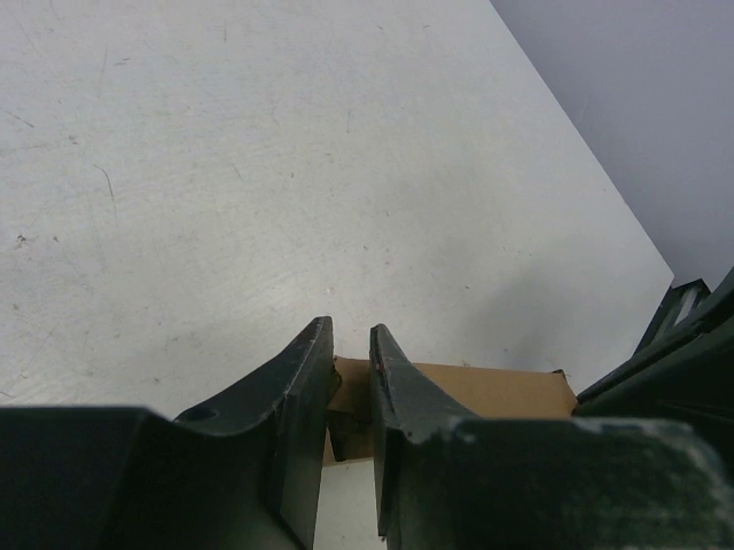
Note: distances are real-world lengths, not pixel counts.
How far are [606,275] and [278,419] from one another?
46.9 cm

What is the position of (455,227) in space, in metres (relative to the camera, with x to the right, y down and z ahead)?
(0.071, -0.041, 0.349)

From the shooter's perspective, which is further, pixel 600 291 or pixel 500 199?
pixel 600 291

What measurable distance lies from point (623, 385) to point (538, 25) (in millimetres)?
622

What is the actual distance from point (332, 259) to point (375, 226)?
4.8 centimetres

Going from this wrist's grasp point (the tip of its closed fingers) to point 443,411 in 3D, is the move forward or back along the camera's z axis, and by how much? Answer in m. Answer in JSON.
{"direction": "back", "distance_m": 0.071}

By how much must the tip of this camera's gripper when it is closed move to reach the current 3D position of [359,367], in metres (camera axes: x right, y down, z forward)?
(0.003, 0.012, 0.002)

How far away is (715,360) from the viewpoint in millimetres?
148

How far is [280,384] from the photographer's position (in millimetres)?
91

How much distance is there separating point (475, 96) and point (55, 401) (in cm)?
43.6

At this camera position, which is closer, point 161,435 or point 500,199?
point 161,435

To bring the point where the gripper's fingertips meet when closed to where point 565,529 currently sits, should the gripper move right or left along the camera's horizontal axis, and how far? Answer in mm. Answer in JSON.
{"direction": "right", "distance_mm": 18}

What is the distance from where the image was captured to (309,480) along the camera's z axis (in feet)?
0.33

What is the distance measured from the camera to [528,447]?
3.2 cm

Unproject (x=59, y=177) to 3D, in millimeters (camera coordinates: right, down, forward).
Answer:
(-138, -47, 201)

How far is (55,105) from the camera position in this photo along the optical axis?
0.698 feet

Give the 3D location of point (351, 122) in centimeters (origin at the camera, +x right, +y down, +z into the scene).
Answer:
(-1.0, -11.6, 33.0)

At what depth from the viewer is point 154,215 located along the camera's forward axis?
0.716ft

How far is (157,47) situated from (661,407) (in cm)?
30.8

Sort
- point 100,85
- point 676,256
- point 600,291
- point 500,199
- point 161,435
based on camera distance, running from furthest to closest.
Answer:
1. point 676,256
2. point 600,291
3. point 500,199
4. point 100,85
5. point 161,435

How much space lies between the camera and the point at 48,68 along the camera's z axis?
218mm

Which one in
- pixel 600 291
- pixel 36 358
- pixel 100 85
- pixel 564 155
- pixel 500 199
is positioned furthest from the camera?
pixel 564 155

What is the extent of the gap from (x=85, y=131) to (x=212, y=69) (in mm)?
94

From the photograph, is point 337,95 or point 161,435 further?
point 337,95

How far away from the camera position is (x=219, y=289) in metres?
0.22

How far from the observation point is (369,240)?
0.29 meters

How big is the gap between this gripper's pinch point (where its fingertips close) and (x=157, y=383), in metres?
0.10
